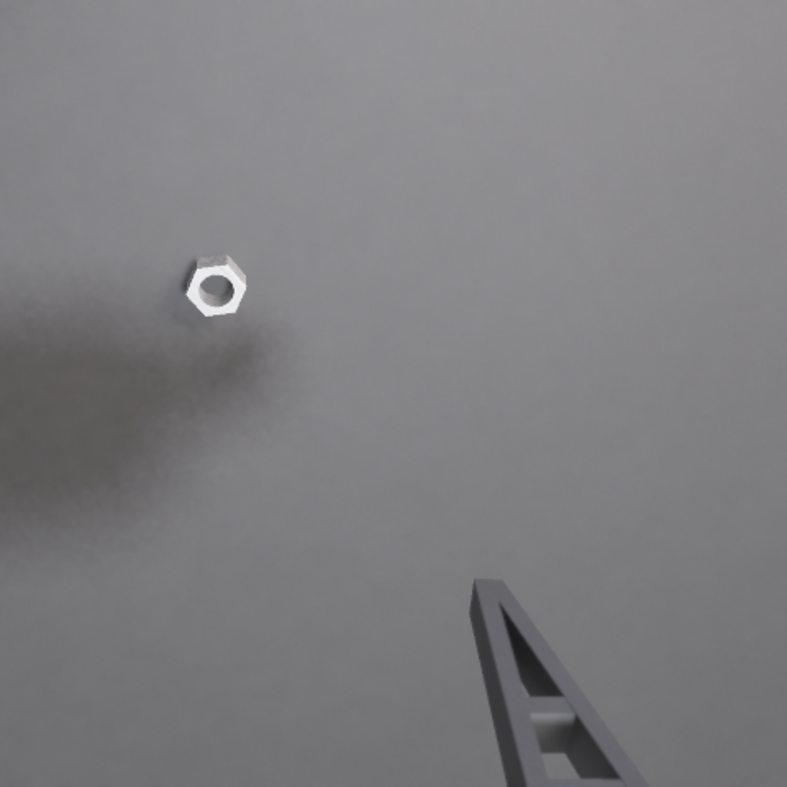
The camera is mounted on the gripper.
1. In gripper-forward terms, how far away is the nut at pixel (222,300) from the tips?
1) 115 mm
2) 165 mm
1
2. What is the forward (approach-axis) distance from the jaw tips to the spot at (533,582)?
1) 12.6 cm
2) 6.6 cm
1
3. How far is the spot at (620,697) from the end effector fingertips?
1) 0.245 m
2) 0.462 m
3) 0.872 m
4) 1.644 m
1
